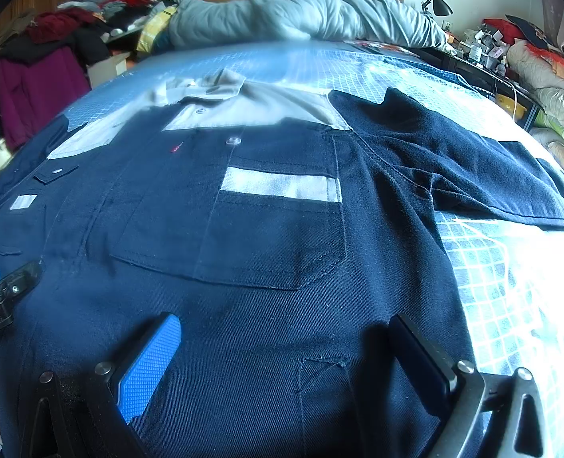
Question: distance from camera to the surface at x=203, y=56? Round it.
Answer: 25 inches

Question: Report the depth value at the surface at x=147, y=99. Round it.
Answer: 12 inches

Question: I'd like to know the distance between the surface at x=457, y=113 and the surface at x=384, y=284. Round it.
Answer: 16 inches

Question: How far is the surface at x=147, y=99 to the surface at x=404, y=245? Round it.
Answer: 16 inches

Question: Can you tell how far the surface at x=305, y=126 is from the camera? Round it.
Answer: 8 inches

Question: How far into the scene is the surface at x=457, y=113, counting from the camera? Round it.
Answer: 13 inches

